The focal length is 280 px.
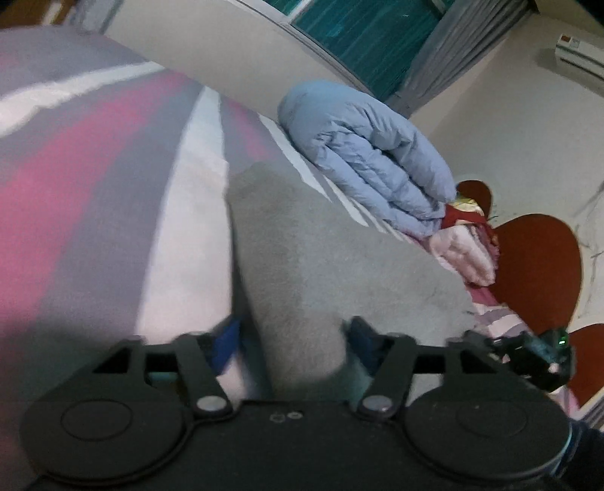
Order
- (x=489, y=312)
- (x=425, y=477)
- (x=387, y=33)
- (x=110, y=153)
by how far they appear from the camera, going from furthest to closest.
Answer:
1. (x=387, y=33)
2. (x=489, y=312)
3. (x=110, y=153)
4. (x=425, y=477)

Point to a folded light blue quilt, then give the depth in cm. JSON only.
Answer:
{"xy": [370, 159], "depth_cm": 66.0}

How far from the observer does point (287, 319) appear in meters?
0.132

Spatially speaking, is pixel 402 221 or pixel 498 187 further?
pixel 498 187

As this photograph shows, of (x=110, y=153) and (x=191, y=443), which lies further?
(x=110, y=153)

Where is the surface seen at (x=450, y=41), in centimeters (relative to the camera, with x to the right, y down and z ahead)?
(95.4, -132.5, 114.5)

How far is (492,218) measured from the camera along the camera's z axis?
118.3 cm

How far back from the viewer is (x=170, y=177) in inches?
7.43

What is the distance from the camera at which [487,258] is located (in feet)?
3.198

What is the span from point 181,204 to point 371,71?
1.673 meters

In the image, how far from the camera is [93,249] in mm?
103

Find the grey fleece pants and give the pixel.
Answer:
(321,260)

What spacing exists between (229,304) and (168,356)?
0.056 metres

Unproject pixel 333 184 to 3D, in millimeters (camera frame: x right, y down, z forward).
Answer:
(91, -171, 636)

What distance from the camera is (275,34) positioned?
1067 millimetres

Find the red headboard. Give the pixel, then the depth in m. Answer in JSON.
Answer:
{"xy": [535, 264], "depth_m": 0.934}

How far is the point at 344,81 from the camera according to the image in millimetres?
1346

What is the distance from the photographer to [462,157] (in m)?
1.460

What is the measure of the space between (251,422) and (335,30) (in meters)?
1.678

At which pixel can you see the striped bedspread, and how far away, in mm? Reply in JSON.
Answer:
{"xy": [113, 211], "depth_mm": 127}

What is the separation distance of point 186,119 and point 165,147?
13.9cm
